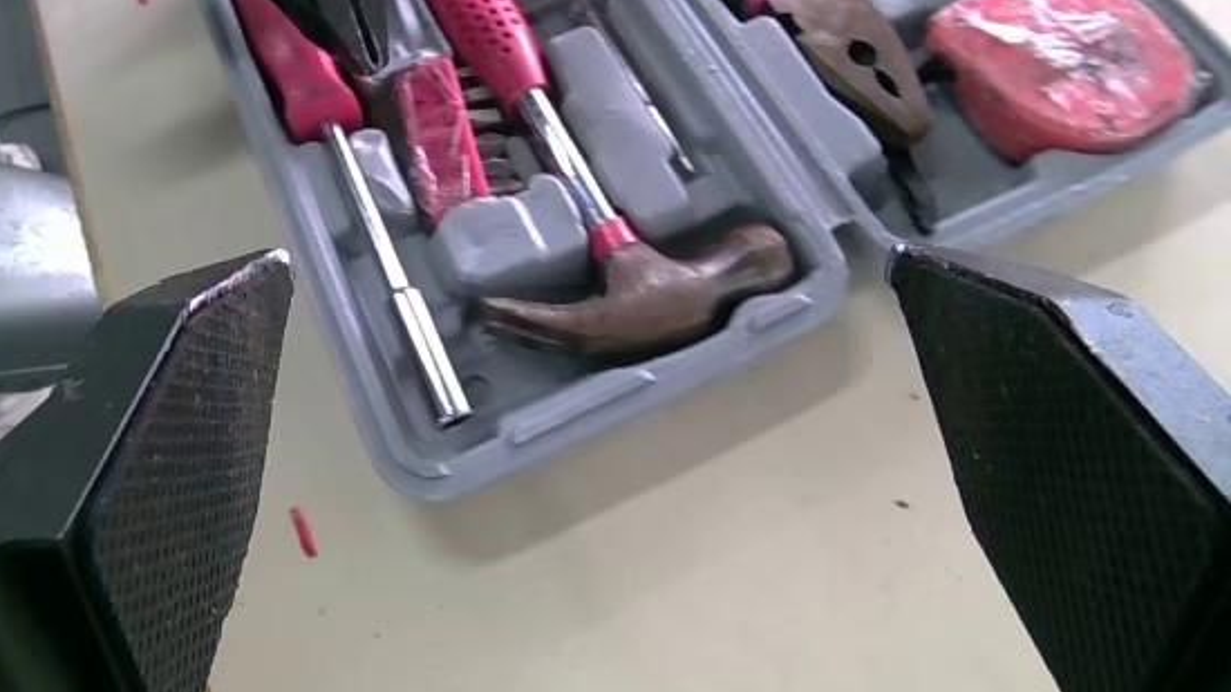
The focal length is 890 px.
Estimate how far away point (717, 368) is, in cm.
20.0
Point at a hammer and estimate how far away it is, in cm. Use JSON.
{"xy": [549, 131], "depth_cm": 23.3}
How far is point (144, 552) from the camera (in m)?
0.064
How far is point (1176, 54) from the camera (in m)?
0.225
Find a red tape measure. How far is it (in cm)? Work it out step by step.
Pixel: (1055, 50)
Endpoints: (968, 117), (1150, 12)
Size in pixels = √((1150 − 968)² + (117 − 12)²) = 210 px
Real size ≈ 5.8 cm
Distance = focal length × real size / size in pixels = 890 × 5.8 / 210 = 24.6 cm
